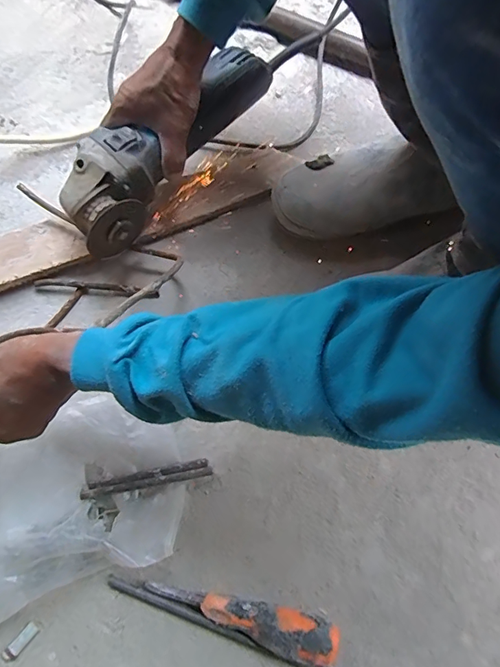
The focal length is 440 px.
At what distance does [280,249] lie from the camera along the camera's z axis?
0.511 meters

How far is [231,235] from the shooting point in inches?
20.36

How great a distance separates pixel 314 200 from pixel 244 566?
0.368 metres

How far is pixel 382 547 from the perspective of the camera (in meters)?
0.397

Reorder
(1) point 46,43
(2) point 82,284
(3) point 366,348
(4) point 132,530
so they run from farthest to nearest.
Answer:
(1) point 46,43 → (2) point 82,284 → (4) point 132,530 → (3) point 366,348

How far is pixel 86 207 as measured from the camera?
0.430 metres

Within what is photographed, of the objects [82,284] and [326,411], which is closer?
[326,411]

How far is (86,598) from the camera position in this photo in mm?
385

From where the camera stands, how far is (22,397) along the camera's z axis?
326 mm

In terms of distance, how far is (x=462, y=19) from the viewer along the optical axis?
97 mm

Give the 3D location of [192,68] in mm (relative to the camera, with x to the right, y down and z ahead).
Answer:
(-53, -245, 418)

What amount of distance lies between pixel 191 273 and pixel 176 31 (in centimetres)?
22.1

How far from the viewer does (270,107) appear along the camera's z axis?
0.580 meters

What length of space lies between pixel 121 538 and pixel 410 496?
26.7 cm

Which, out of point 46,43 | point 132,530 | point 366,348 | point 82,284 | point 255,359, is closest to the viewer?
point 366,348

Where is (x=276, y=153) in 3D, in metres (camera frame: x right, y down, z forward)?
(0.032, -0.219, 0.545)

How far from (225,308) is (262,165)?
0.978ft

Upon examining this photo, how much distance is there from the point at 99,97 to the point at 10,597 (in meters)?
0.566

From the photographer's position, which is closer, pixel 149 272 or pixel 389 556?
pixel 389 556

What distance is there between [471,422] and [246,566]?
11.29 inches

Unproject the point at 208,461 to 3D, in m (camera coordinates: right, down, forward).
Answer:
(-0.040, 0.123, 0.427)

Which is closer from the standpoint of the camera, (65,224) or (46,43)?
(65,224)

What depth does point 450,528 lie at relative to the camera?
15.96 inches
